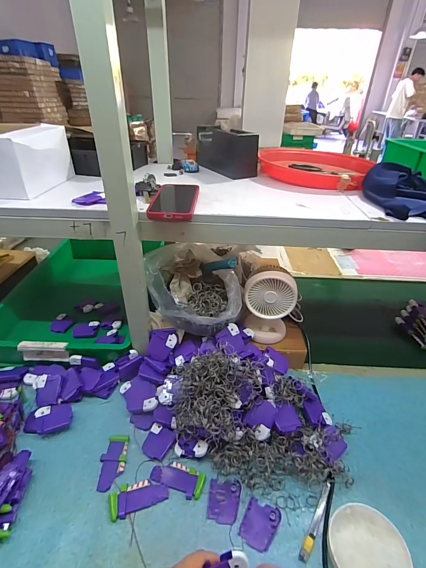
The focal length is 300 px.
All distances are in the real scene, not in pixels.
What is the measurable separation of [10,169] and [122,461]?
1.853 feet

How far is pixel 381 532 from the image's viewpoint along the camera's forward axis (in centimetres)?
44.1

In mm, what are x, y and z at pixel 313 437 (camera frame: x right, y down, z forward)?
(183, 278, 545)

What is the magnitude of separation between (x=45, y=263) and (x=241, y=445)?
31.43 inches

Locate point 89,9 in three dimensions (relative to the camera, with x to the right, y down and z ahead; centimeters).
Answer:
(-14.6, -32.5, 35.7)

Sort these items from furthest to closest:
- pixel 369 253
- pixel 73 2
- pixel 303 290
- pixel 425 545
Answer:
pixel 303 290 → pixel 369 253 → pixel 425 545 → pixel 73 2

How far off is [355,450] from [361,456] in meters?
0.012

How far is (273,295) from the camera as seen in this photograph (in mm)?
636

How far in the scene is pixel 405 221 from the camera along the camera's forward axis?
0.525 m

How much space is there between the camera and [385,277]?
1069 millimetres

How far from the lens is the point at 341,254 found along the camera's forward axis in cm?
121.0

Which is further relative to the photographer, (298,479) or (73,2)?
(298,479)

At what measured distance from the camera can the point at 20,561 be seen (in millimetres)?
424

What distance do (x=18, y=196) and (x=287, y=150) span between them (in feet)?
2.180

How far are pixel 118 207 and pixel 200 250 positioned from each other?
225 mm

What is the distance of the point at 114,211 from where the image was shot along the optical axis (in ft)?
1.630

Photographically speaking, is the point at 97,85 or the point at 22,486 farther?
the point at 22,486

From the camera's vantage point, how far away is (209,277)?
27.37 inches

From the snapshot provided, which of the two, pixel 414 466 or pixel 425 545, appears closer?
pixel 425 545

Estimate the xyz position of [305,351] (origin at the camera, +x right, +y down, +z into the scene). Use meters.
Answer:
(0.209, 0.155, 0.684)

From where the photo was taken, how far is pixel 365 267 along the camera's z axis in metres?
1.144

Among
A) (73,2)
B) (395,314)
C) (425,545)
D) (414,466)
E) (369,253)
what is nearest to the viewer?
(73,2)

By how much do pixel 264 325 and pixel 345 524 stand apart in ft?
1.240
